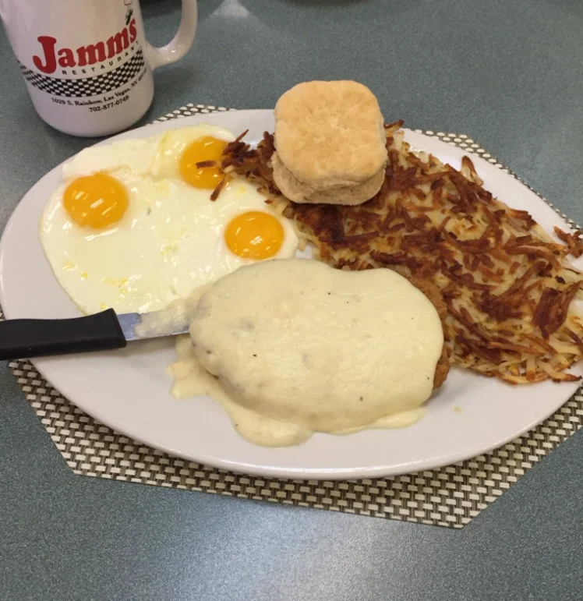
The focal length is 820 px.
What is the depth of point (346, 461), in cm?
40.7
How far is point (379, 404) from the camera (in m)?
0.418
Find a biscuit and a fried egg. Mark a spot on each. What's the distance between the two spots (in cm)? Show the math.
Biscuit: pixel (325, 192), depth ≈ 48.6 cm
Fried egg: pixel (154, 223), depth ≈ 49.4 cm
Difference in the image plane ≈ 10.4 cm
Depth difference = 49.4 − 48.6 = 0.8 cm
Total distance = √(difference in the image plane² + depth difference²) = √(10.4² + 0.8²) = 10.4 cm
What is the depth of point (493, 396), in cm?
43.2
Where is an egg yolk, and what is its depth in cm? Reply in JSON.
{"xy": [96, 200], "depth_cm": 48.5}
